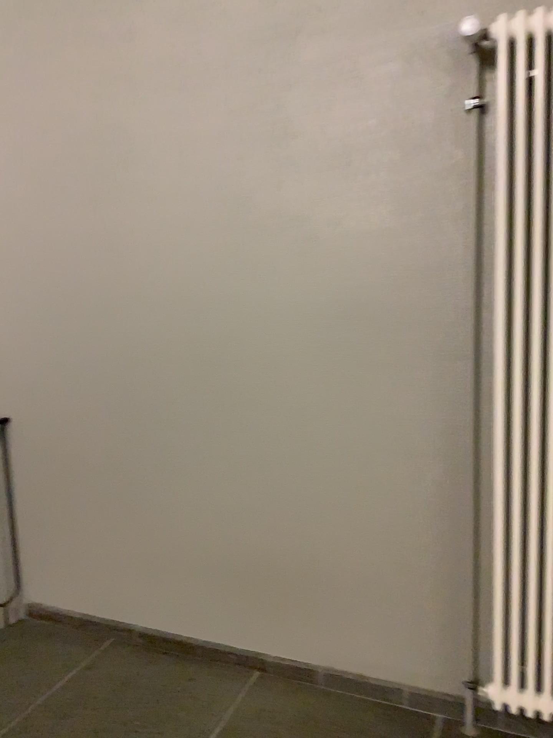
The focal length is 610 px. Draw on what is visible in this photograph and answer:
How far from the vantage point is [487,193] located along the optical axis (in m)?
1.71

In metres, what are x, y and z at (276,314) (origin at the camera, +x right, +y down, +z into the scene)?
(0.00, -0.16, 2.12)

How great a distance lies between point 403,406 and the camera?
1.98 metres

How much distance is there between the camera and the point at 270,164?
2.06m

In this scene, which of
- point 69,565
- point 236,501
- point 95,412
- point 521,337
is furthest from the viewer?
point 69,565

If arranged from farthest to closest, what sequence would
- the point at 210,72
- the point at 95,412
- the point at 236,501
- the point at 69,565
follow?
the point at 69,565 > the point at 95,412 > the point at 236,501 > the point at 210,72

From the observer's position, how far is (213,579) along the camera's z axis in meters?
2.38

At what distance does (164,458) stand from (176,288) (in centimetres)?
67

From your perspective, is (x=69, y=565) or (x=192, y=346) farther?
(x=69, y=565)

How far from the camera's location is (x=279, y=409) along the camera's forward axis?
7.11 ft

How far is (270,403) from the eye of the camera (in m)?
2.18

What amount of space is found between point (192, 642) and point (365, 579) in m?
0.81

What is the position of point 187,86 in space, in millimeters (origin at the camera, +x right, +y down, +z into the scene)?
(-309, -962, 2146)

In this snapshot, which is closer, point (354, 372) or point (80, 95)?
point (354, 372)

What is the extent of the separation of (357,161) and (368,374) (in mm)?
683

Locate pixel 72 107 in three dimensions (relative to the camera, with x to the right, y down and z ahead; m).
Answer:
(-0.78, -0.98, 2.36)

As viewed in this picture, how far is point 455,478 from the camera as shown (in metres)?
1.94

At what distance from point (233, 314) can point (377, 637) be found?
4.06 feet

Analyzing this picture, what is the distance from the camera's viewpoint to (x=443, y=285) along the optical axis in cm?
188

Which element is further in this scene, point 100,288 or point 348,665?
point 100,288

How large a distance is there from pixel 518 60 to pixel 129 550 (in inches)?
87.0

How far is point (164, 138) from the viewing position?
2.21 m

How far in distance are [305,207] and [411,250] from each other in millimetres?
386
